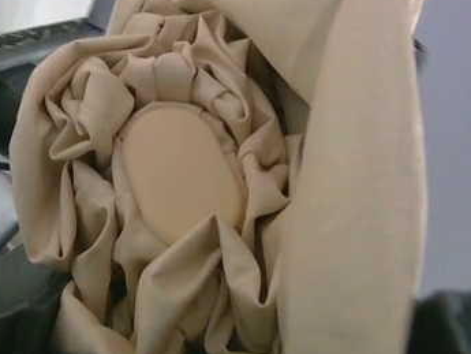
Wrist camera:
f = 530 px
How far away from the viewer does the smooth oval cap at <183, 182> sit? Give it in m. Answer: About 0.085 m.
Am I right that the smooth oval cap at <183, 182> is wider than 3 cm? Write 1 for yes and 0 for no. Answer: 0
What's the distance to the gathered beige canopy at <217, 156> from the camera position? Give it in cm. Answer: About 8.7 cm.
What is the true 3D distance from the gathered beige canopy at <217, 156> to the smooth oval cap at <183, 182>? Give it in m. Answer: About 0.007 m.
